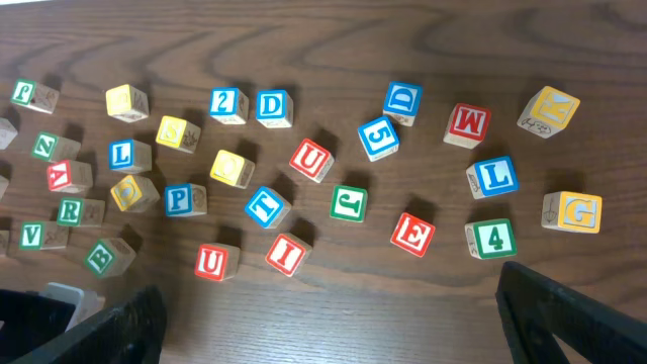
Which is wider in real life, the red-lettered cube near (411, 237) or the light-wood cube near (135, 195)?
A) the red-lettered cube
B) the light-wood cube
=> B) the light-wood cube
Is the red-lettered cube near (411, 237) to the right of the light-wood cube near (135, 195) or to the left of it, in the image?
A) right
B) left
=> A) right
Suppose the fingers open to 0.06 m. Is the yellow-faced cube near (233, 170) narrow enough to slip between them?
A) Yes
B) No
=> A) Yes
If the robot picked up the yellow-faced cube near (233, 170) and carried it over to the red-lettered cube near (411, 237), would it move up or down in the image?
A) up
B) down
=> B) down
Toward the yellow-faced cube near (233, 170): must the light-wood cube near (135, 195) shift left or right in the frame?
A) left
B) right
=> B) right
